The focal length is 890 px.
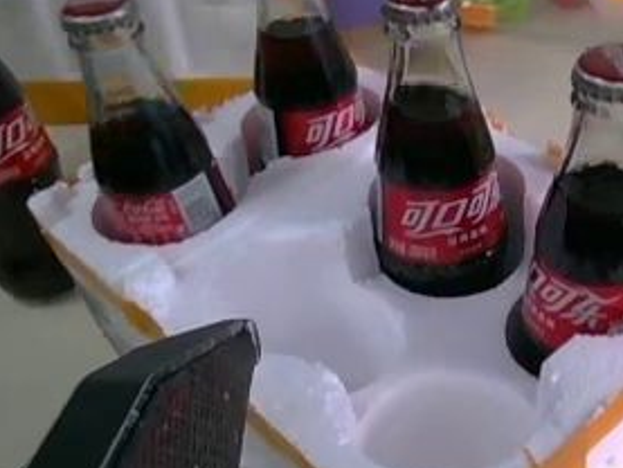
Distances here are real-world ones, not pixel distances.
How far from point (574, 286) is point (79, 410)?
0.234m

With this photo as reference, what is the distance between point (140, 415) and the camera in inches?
2.89

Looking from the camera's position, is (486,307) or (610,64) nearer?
(610,64)

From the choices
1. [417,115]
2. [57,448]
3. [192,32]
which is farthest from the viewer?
[192,32]

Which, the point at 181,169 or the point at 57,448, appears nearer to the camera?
the point at 57,448

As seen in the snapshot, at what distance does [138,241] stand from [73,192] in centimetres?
5.0

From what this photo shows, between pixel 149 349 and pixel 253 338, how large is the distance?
1.5 centimetres

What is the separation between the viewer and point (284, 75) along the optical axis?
1.297 feet

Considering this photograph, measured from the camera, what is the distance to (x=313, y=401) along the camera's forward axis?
28.2cm

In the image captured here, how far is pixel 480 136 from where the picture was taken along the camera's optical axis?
330 millimetres

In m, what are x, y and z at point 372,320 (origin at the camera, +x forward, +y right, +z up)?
(0.349, 0.025, -0.034)

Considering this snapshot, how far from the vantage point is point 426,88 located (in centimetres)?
31.9

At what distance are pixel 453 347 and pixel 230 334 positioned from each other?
24.7 centimetres

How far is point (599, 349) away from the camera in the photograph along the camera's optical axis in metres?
0.275

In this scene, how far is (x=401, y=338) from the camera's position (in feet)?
1.112

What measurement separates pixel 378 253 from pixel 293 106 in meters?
0.081

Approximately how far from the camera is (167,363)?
0.265ft

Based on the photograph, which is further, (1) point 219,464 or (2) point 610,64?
(2) point 610,64

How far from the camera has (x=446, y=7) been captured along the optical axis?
0.302 metres

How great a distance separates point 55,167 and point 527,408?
0.286 meters

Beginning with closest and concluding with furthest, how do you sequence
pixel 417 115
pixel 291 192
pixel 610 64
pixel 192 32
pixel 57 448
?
pixel 57 448, pixel 610 64, pixel 417 115, pixel 291 192, pixel 192 32

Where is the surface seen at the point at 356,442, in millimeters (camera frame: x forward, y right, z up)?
(275, 15, -65)

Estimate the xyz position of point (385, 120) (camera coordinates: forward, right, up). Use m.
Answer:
(0.336, 0.029, 0.042)
